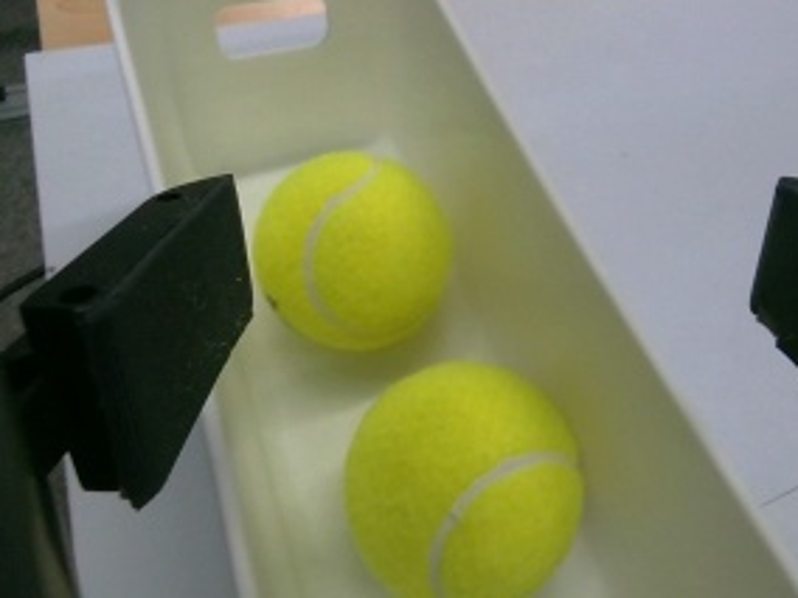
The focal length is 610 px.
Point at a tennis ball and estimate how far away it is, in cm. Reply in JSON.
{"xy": [462, 470], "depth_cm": 15.3}
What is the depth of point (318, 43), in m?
0.24
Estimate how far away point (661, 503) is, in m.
0.15
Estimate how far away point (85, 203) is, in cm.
25.1
